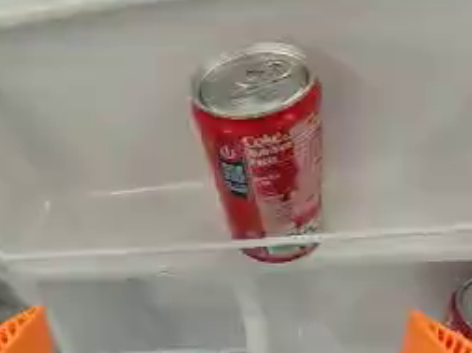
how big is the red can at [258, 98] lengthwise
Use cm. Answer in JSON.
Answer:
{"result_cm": 9.0}
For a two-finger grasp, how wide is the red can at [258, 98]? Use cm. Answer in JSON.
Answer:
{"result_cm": 5.0}
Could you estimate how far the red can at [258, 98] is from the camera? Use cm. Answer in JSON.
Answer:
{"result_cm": 18.1}
